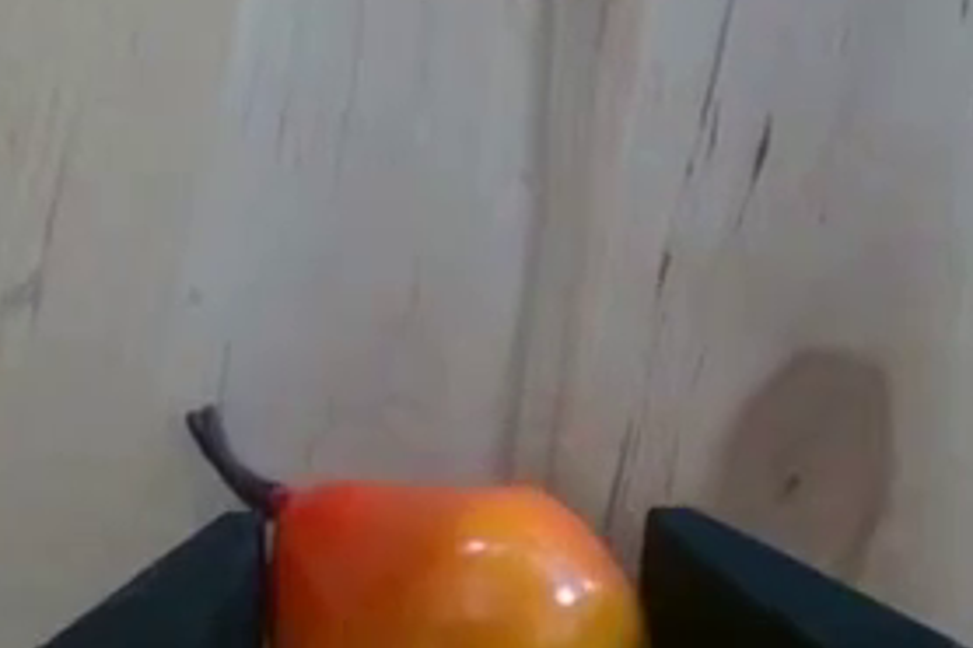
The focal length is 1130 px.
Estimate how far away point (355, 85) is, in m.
0.124
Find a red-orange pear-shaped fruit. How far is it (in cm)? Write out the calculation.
Location: (456, 632)
Edge pixels: (271, 645), (599, 545)
Size in pixels = √((599 − 271)² + (645 − 545)²) = 343 px
Actual size ≈ 2.9 cm
Distance = focal length × actual size / size in pixels = 1130 × 2.9 / 343 = 9.6 cm
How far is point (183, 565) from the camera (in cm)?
9.0
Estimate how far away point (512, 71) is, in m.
0.123
